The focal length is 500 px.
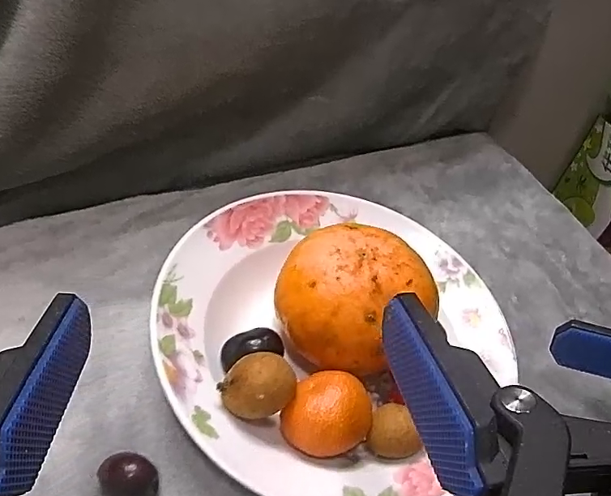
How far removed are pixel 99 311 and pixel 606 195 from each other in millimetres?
744

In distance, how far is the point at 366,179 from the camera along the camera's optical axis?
35.5cm

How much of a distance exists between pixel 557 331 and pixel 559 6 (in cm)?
38.7

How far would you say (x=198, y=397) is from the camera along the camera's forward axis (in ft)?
0.616

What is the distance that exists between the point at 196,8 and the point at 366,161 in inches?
7.50

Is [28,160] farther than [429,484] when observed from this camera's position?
Yes

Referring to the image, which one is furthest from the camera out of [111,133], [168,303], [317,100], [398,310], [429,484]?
[317,100]

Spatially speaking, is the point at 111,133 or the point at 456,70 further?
the point at 456,70

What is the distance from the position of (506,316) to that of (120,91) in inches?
10.26

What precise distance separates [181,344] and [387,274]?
9.1 cm

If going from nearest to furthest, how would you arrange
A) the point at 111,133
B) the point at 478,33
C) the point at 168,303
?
1. the point at 168,303
2. the point at 111,133
3. the point at 478,33

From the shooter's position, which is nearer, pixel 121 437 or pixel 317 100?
pixel 121 437

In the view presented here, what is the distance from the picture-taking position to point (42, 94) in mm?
194

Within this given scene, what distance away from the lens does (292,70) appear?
0.929ft

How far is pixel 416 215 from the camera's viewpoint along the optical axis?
34.2 centimetres

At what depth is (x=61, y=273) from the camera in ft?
0.755

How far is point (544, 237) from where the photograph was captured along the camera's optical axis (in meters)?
0.367

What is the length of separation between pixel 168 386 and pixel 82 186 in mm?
140

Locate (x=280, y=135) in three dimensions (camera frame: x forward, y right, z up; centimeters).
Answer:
(32.2, -1.6, 7.4)

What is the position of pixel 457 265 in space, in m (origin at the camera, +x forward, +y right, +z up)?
(0.276, 0.087, -0.012)

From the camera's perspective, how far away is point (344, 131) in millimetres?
349

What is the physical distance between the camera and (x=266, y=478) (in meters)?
0.171

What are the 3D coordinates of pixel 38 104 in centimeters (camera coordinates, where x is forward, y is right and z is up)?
(19.6, -12.1, 6.3)
